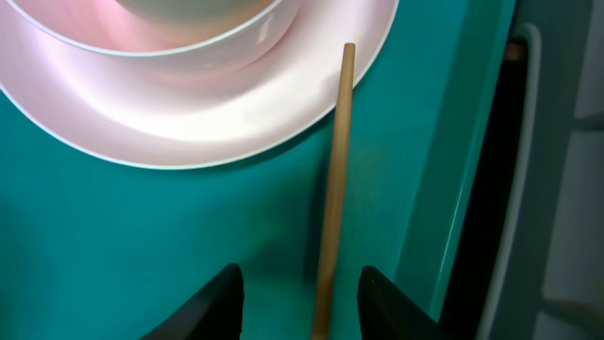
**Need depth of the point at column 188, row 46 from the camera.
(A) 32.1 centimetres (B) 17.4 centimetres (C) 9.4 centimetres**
(C) 9.4 centimetres

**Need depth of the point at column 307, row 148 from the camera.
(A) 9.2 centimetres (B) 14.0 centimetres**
(B) 14.0 centimetres

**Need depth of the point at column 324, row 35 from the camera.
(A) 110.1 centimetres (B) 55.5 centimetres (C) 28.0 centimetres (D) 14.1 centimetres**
(D) 14.1 centimetres

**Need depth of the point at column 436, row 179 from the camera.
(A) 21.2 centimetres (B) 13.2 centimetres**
(B) 13.2 centimetres

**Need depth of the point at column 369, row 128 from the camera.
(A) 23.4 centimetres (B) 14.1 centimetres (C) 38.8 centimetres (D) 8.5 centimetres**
(B) 14.1 centimetres

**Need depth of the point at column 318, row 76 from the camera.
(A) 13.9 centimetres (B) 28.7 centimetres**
(A) 13.9 centimetres

